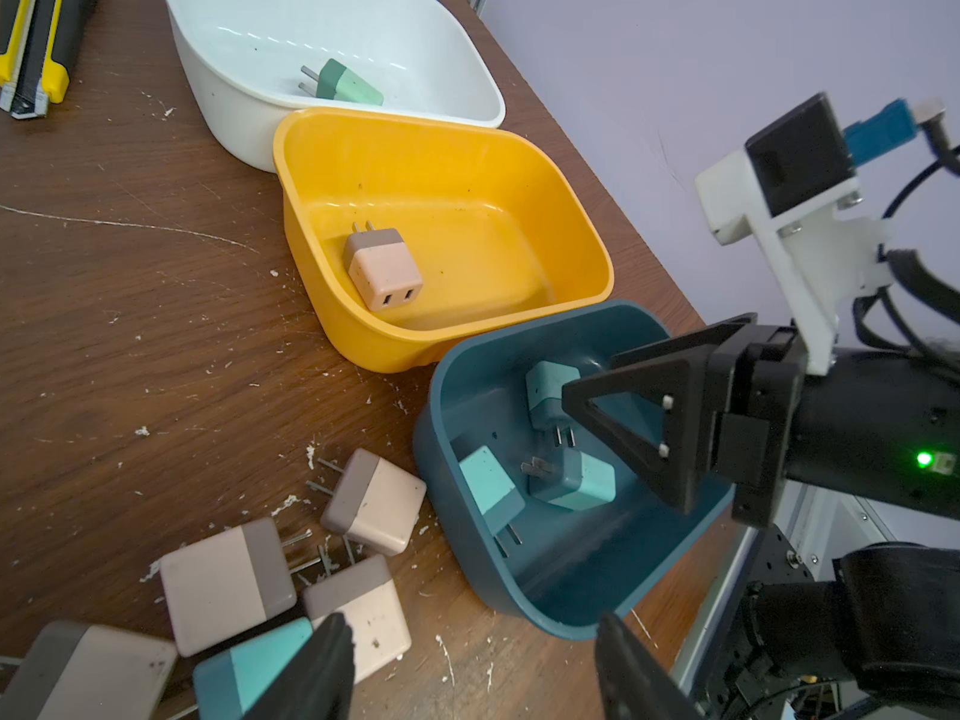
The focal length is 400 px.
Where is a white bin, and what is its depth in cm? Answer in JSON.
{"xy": [240, 125], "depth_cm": 26.1}
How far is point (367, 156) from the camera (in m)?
0.293
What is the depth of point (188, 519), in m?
0.198
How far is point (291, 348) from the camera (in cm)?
25.5
